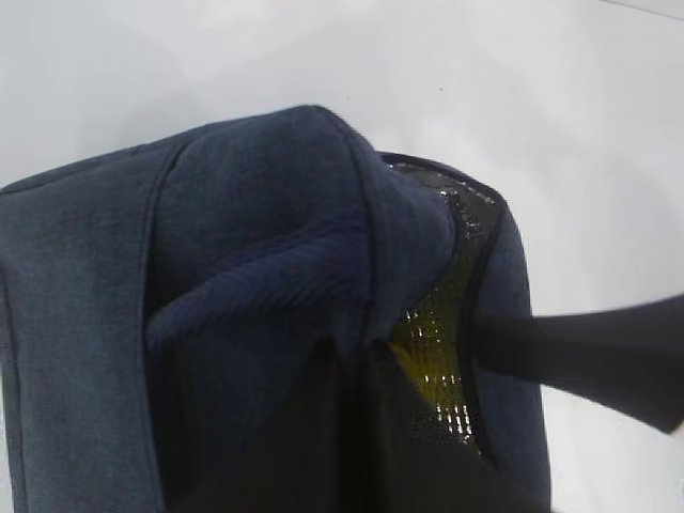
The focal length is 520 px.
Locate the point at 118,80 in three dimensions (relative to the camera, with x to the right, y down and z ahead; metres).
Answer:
(-0.134, -0.095, 0.318)

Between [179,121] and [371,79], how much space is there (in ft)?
0.49

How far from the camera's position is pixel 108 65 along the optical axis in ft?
1.04

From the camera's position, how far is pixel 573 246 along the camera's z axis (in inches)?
17.92

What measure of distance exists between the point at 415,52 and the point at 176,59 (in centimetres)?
18.6

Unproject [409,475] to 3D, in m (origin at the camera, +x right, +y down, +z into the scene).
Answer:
(0.009, 0.031, 0.069)

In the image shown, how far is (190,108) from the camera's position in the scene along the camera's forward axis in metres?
0.33

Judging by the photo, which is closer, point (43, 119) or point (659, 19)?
point (43, 119)

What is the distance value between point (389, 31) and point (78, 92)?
0.23m

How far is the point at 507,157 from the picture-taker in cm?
44.1

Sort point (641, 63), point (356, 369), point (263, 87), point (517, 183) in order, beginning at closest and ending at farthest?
point (356, 369) → point (263, 87) → point (517, 183) → point (641, 63)

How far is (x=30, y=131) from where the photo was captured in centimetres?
29.2

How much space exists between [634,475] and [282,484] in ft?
1.56

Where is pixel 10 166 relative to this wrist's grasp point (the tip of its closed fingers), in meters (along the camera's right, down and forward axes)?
(-0.181, -0.071, 0.165)

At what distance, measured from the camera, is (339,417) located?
0.09 m

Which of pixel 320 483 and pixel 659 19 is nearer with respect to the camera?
pixel 320 483

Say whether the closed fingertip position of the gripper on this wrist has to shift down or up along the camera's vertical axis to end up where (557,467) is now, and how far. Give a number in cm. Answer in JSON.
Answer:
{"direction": "down", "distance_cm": 14.3}

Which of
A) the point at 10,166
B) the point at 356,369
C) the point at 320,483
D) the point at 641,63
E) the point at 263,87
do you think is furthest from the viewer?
the point at 641,63

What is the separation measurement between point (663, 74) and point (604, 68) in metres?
0.09

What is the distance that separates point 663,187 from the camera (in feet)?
1.71

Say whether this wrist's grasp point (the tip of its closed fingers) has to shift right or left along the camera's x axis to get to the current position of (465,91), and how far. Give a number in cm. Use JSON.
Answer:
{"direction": "right", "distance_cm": 9.9}

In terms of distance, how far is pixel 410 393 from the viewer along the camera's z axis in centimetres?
9.2

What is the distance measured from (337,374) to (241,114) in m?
0.28

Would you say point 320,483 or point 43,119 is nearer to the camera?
point 320,483

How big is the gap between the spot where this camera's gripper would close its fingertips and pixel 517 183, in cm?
36.0

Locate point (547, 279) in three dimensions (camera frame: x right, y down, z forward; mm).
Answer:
(169, 33, 435)

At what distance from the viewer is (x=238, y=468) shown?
7.0 centimetres
